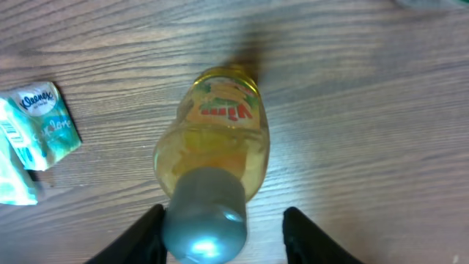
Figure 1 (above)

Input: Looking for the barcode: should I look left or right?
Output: left
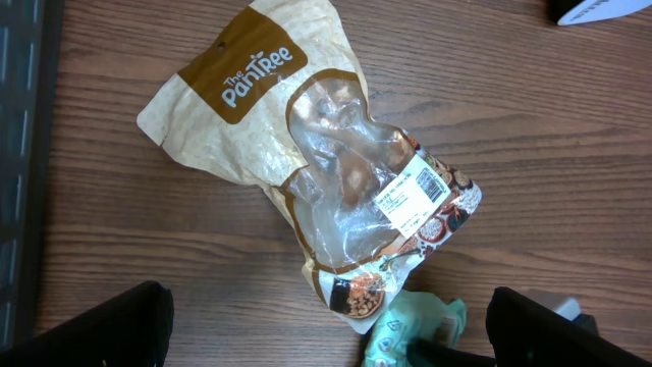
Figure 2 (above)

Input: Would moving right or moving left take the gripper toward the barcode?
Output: right
